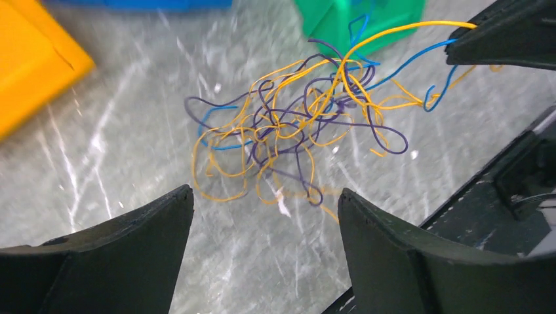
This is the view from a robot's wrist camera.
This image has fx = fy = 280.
Is the yellow bin located at [45, 61] to the gripper's left or to its right? Answer in a sentence.
I'd say left.
How far left/right must the TCP travel to sit in line with the green bin located at [327, 14]? Tell me briefly.
Roughly 5.2 cm right.
How far is the yellow bin located at [45, 61] beyond where the jaws currently end, along the gripper axis? Answer in a sentence.
I'd say 10.4 cm.
Depth of the green bin located at [327, 14] from the viewer? Answer in a sentence.
That's 26.9 cm.
